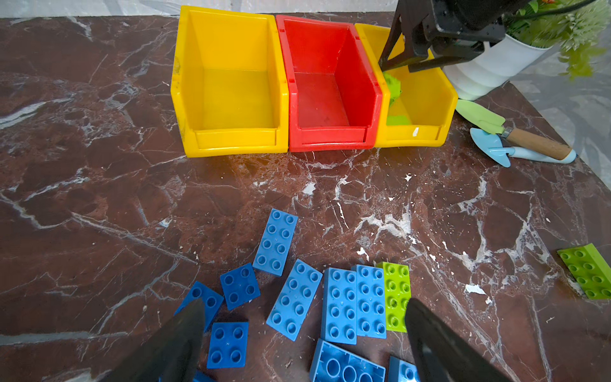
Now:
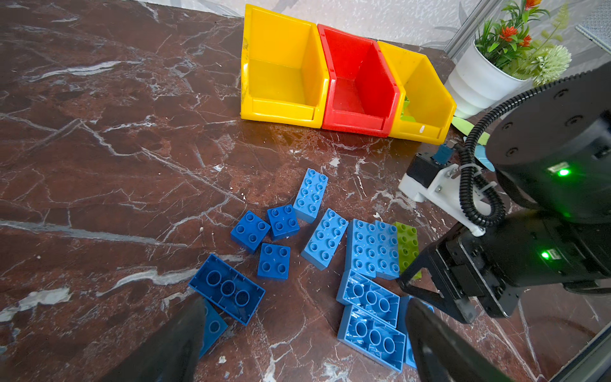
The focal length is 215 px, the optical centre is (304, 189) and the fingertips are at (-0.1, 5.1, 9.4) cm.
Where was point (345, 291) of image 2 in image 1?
[316, 374]
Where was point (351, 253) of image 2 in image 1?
[326, 315]
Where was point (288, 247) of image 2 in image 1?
[245, 323]
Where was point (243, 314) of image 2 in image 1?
out of view
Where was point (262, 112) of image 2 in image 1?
[210, 147]
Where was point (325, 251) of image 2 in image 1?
[292, 321]
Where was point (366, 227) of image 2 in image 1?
[345, 277]
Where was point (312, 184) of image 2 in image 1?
[276, 232]
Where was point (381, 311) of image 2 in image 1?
out of view
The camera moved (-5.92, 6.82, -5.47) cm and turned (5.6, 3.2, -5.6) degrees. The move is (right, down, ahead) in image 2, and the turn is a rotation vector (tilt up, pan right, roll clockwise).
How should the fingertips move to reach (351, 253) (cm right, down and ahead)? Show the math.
In image 1: (326, 315)
Lens distortion: small
Without the rotation = (326, 315) rotated by (-5.6, -3.2, 5.6) degrees = (301, 346)
Disparity in y = 346 - 253 = 93 px
Pixels from centre = 346 - 189 = 157 px
Depth = (focal length * move down - pixels from centre * move ahead) / disparity = (215 * 6.82 - 157 * (-5.47)) / 93 = (1466.3 - (-858.79)) / 93 = 2325.09 / 93 = 25.0 cm
Right of the camera: about 5.5 cm
Down from the camera: about 6.9 cm
From the fingertips = (right, down, depth) - fingertips = (5.5, 6.9, 25.0) - (-0.1, 5.1, 9.4) = (5.6, 1.8, 15.6) cm
Between the fingers? no
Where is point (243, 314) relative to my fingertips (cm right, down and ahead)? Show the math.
In image 1: out of view, so can't triangulate
Estimated depth: about 19.7 cm
Right of the camera: about -5.6 cm
Down from the camera: about 10.7 cm
From the fingertips = (right, down, depth) - fingertips = (-5.6, 10.7, 19.7) - (-0.1, 5.1, 9.4) = (-5.5, 5.6, 10.3) cm
Between the fingers? no
